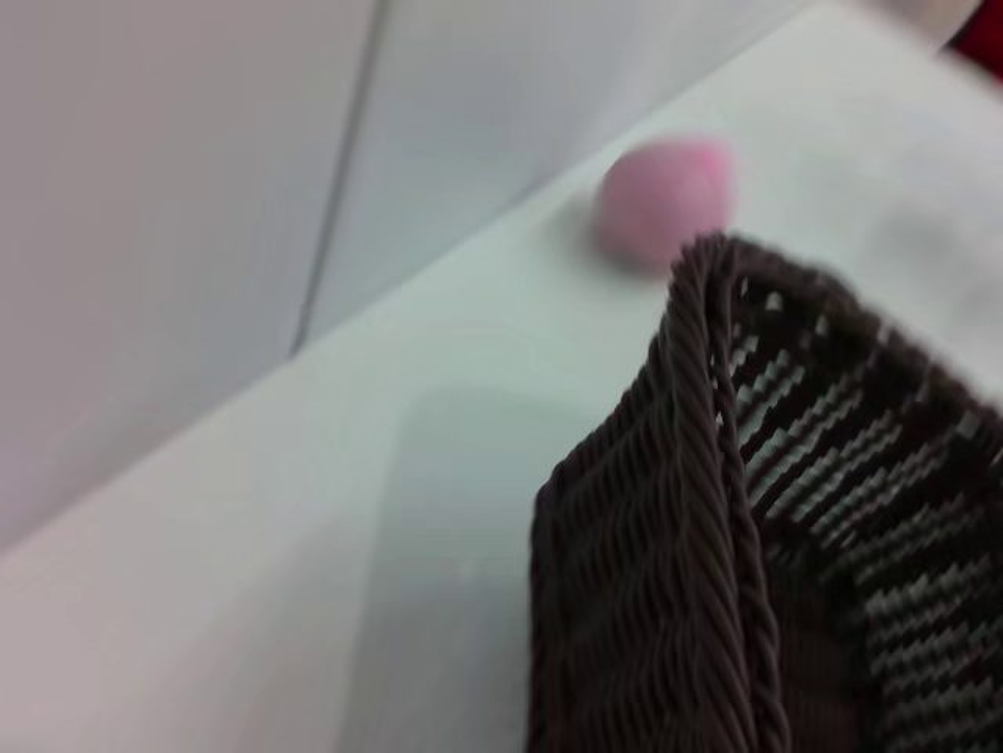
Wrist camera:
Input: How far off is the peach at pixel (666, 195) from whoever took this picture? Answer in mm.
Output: 447
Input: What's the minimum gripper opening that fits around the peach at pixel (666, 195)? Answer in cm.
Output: 6.6
